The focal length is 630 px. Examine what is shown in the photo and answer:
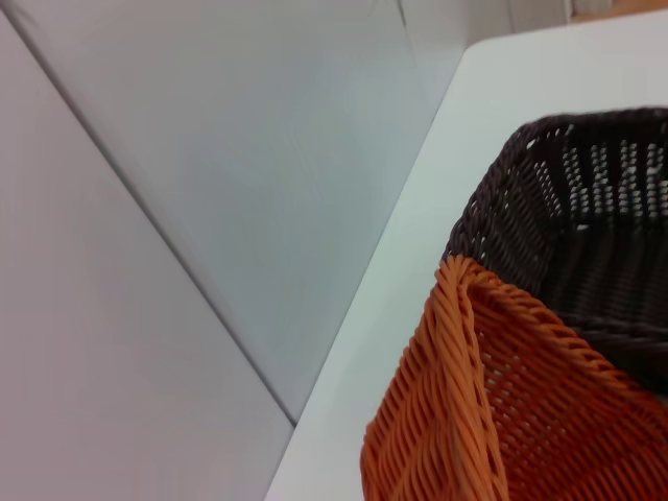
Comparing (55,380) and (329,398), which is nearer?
(55,380)

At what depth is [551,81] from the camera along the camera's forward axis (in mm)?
769

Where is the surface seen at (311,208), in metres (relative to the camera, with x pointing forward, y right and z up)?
(0.557, -0.014, 0.040)

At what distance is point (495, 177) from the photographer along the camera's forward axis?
0.53 metres

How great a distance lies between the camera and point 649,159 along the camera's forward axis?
54.8 centimetres

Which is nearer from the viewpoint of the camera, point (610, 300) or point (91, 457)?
point (91, 457)

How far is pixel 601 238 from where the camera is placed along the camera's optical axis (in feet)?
1.91

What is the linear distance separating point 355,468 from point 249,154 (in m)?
0.25

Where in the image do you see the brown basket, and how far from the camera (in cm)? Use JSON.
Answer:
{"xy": [595, 208], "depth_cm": 58.7}

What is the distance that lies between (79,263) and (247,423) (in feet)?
0.63

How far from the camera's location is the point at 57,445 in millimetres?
336

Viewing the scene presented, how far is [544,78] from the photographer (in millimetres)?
780

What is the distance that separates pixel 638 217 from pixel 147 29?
1.434 ft

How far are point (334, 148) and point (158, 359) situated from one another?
0.27 m

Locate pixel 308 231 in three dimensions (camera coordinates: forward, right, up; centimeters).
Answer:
(55.2, -1.6, 1.9)

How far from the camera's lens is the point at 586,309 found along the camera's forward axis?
1.741 feet

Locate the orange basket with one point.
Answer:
[492, 418]

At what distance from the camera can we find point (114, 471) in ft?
1.20

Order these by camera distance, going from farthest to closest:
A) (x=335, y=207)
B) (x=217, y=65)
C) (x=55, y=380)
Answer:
(x=335, y=207) → (x=217, y=65) → (x=55, y=380)
